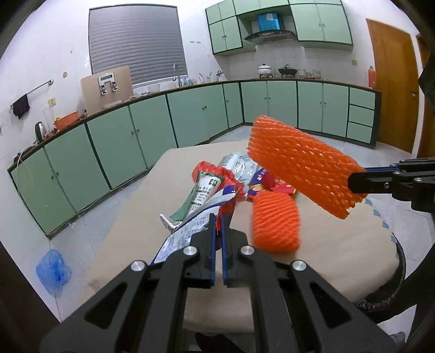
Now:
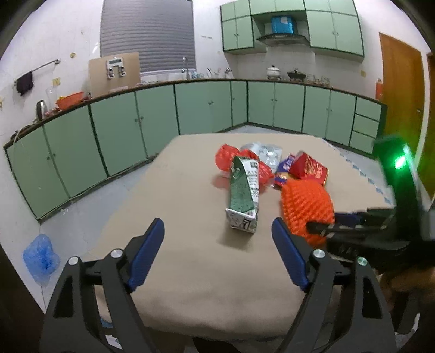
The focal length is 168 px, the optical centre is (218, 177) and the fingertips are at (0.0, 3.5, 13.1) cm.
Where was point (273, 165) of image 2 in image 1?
[248, 175]
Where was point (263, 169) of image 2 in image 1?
[232, 184]
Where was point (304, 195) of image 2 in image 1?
[271, 206]
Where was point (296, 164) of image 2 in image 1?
[264, 176]
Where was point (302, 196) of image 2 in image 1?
[269, 207]
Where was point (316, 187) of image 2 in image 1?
[284, 198]
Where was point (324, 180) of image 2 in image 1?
[294, 190]
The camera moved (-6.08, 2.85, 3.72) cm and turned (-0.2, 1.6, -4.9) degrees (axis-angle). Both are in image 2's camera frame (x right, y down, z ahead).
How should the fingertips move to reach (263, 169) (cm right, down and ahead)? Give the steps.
Match in image 1: (232, 184)
Lens distortion: small
With the camera's turn undone = (232, 184) rotated by (0.2, -1.6, 4.9) degrees = (227, 184)
Parallax in x = 227 - 263 = -36 px
Pixels from centre = 227 - 218 = 9 px
Depth = (focal length * move right - pixels from centre * move ahead) / parallax = (168 * (-6.08) - 9 * 3.72) / (-36) = (-1021.44 - 33.48) / (-36) = -1054.92 / (-36) = 29.3 cm
Right of the camera: about 8.1 cm
Down from the camera: about -1.6 cm
Offset = (right, down, depth) - fingertips = (8.1, -1.6, 29.3) - (0.0, 3.5, 13.1) = (8.1, -5.1, 16.2) cm
Is that point where the fingertips would close? no
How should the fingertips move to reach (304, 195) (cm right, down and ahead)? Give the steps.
Match in image 1: (271, 206)
Lens distortion: too large to triangulate
Estimated depth: about 21.5 cm
Right of the camera: about 12.2 cm
Down from the camera: about 2.5 cm
Offset = (right, down, depth) - fingertips = (12.2, 2.5, 21.5) - (0.0, 3.5, 13.1) = (12.2, -1.0, 8.4) cm
Is that point where the fingertips would close? no
